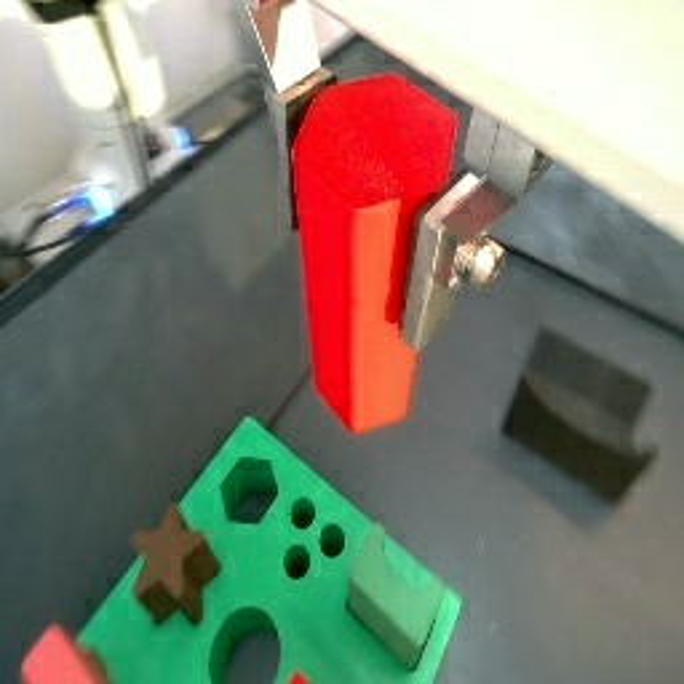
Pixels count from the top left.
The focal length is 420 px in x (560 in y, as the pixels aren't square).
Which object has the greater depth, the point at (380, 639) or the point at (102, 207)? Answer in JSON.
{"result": "point at (102, 207)"}
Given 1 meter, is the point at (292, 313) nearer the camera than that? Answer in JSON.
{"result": true}
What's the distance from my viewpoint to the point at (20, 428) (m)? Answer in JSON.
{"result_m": 0.329}
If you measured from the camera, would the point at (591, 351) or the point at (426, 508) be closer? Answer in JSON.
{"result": "point at (426, 508)"}
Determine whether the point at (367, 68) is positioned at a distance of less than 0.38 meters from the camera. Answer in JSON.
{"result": false}
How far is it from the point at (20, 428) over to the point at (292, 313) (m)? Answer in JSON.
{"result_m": 0.268}
